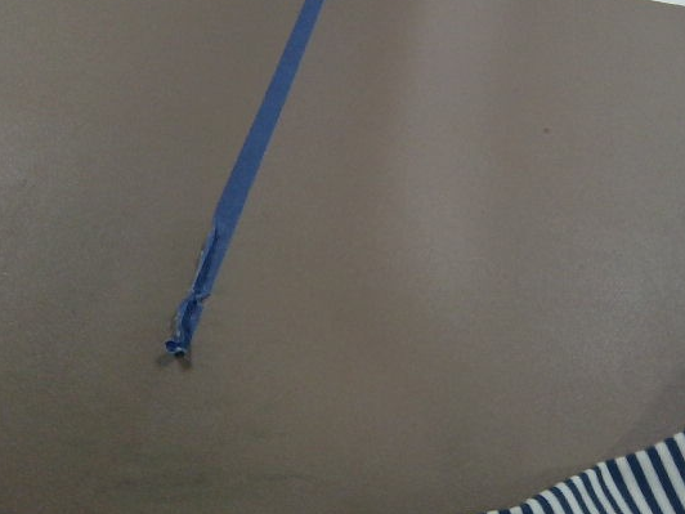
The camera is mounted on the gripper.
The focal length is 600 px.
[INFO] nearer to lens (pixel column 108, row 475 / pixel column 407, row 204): pixel column 108, row 475
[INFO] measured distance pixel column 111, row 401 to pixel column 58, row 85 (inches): 5.9
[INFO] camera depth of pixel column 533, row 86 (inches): 10.8
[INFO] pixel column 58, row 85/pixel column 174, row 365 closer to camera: pixel column 174, row 365
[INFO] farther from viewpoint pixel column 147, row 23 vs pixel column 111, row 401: pixel column 147, row 23
